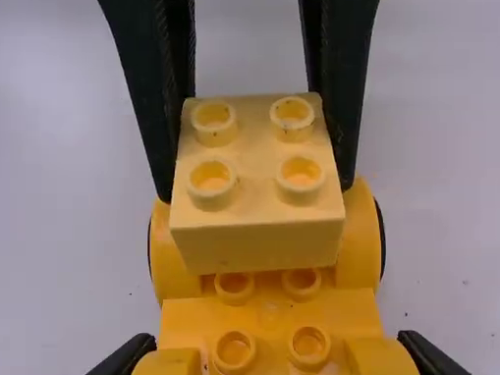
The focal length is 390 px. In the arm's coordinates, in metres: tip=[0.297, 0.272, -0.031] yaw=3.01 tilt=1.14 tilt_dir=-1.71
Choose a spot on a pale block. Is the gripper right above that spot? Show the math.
Pale block: at (257, 246)
Spot straight below the gripper: (281, 354)
Error right in the image ≈ -0.004 m
Error up in the image ≈ 0.010 m
Image right, in the arm's axes = (cos(yaw), sin(yaw)) = (cos(3.01), sin(3.01)) = (-0.991, 0.131)
Image up, in the arm's axes = (-sin(yaw), cos(yaw)) = (-0.131, -0.991)
Move = error right × image right + error up × image up = -0.004 × (-0.991, 0.131) + 0.010 × (-0.131, -0.991) = (0.003, -0.010) m
Target = tip + move = (0.297, 0.272) + (0.003, -0.010) = (0.300, 0.262) m
Distance to move = √(0.003² + (-0.010)²) = 0.010 m
Lined up (within 0.02 m)? 0.010 < 0.02, so yes
